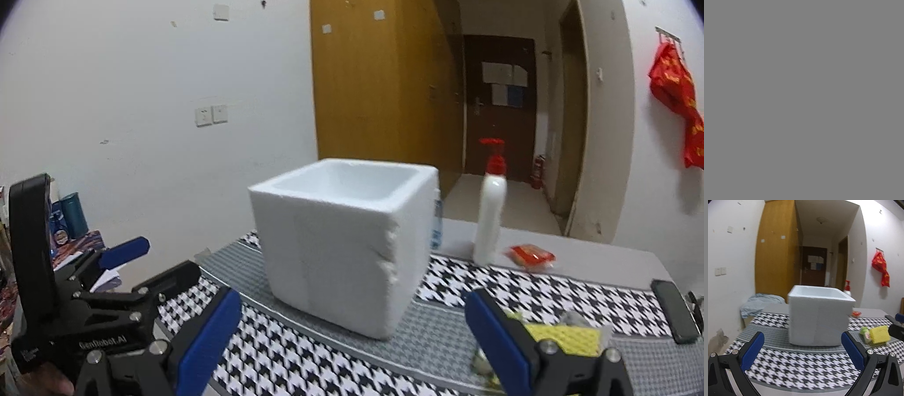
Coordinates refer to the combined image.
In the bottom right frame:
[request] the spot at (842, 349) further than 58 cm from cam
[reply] no
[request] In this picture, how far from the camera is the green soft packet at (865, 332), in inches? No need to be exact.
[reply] 11 in
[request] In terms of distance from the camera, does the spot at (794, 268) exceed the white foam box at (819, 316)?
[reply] yes
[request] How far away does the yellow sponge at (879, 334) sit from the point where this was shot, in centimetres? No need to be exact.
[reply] 26 cm
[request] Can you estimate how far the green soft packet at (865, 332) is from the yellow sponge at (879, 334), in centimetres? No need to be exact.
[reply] 7 cm
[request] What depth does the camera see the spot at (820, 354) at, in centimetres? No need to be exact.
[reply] 24 cm
